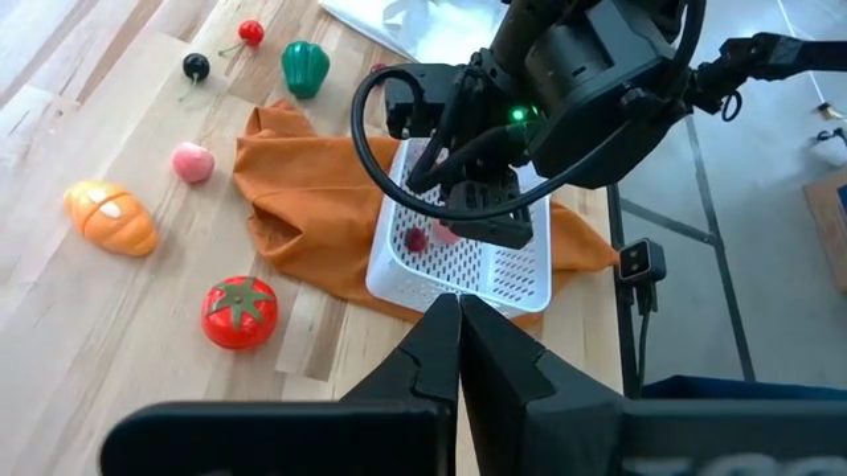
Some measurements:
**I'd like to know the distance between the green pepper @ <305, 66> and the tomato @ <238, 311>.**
Somewhere around 26.6 cm.

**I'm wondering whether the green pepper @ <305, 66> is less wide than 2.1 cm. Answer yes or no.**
No

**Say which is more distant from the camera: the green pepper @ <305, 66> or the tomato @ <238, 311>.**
Probably the green pepper.

